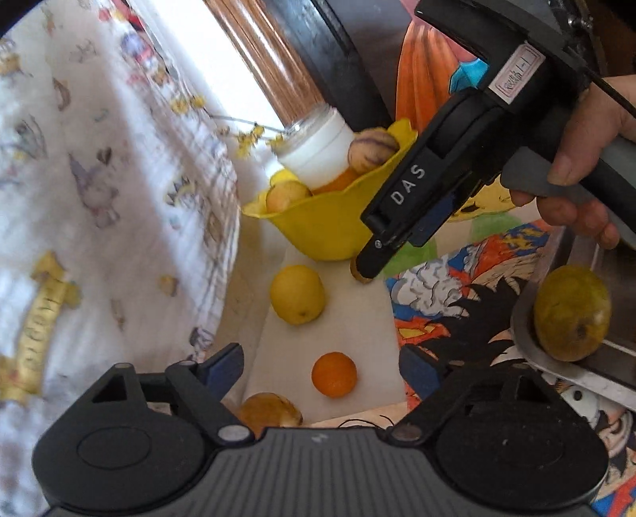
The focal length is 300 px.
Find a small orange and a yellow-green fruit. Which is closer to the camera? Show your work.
Small orange: at (334, 374), depth ≈ 19.7 cm
Yellow-green fruit: at (297, 291), depth ≈ 26.6 cm
Compare the depths: 19.7 < 26.6
Closer: small orange
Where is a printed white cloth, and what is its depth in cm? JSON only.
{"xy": [118, 176], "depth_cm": 17.5}
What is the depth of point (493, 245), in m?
0.228
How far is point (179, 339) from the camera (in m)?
0.185
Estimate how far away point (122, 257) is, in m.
0.163
